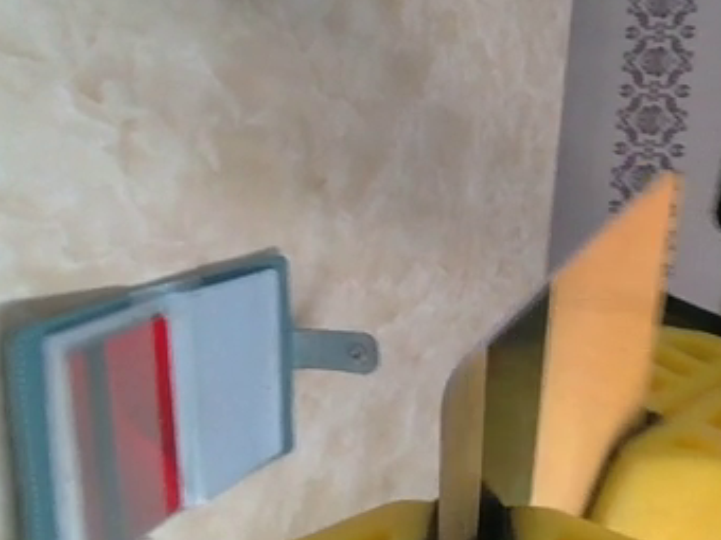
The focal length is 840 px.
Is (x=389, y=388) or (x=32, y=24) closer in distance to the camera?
(x=32, y=24)

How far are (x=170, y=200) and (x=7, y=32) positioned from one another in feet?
0.313

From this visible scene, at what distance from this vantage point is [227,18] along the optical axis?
379mm

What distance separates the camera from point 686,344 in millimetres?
160

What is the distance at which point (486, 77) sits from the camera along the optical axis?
62.3cm

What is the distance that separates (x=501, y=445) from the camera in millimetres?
93

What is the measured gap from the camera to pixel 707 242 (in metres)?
0.762

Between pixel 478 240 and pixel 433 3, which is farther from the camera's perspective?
pixel 478 240

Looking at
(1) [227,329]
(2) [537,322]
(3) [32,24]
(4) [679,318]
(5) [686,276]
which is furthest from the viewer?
(5) [686,276]

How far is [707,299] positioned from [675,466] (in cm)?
70.0

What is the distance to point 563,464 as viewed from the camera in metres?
0.104

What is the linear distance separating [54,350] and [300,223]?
0.165 metres

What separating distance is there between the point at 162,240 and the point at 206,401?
0.245ft

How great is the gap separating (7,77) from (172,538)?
0.685 ft

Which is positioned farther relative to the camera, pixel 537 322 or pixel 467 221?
pixel 467 221

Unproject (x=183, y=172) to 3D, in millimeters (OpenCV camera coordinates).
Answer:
(-75, -42, 368)

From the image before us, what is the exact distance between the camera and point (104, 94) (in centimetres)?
32.9

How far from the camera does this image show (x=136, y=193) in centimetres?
34.7

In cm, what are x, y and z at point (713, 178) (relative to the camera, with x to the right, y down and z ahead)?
(33.8, -8.7, 76.2)

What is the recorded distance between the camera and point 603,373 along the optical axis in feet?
0.350

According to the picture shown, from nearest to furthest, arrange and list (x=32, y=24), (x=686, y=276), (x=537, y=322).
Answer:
(x=537, y=322) < (x=32, y=24) < (x=686, y=276)

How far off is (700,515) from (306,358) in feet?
1.083

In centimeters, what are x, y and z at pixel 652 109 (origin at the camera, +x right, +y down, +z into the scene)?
(28.9, -16.0, 79.6)
